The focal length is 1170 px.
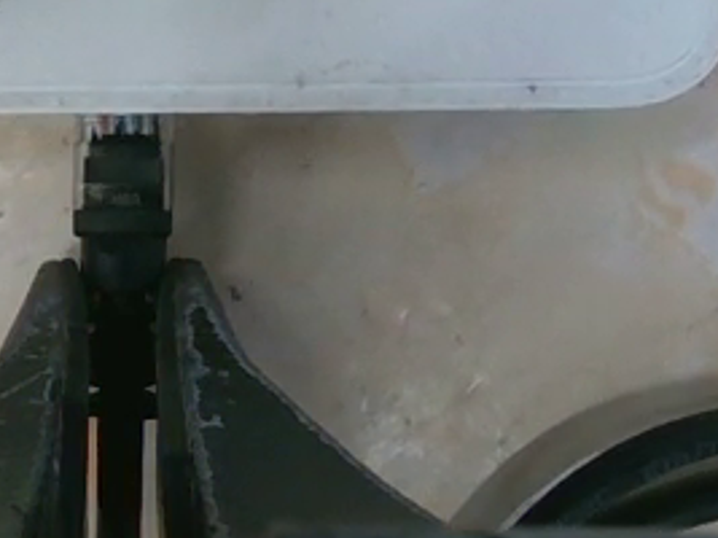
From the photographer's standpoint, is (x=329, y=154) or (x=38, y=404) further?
(x=329, y=154)

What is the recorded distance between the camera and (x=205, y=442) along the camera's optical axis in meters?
0.09

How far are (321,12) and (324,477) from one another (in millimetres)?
59

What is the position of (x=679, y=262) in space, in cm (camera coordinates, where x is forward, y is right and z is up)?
(15.9, 4.0, 0.1)

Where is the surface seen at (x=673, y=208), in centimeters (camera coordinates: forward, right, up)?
(15.8, 4.0, 0.8)

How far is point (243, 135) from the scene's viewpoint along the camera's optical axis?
14.9 cm

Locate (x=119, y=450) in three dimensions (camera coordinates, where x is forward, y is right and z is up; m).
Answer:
(0.115, -0.024, -0.018)

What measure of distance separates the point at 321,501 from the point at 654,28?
0.07m

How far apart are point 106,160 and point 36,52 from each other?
0.049 ft

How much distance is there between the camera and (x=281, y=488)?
82 millimetres

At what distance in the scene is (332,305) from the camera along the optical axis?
0.15m

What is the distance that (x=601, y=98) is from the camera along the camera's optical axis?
13.2 cm

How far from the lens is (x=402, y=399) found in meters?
0.16

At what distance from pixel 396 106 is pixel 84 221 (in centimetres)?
3.8

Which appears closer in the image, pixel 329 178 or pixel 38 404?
pixel 38 404

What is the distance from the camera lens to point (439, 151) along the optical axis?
15.3 centimetres

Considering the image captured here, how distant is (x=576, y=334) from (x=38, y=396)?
8.2 centimetres

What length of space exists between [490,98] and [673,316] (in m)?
0.05

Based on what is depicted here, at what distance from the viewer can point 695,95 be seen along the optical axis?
156mm

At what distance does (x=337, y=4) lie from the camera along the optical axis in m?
0.13
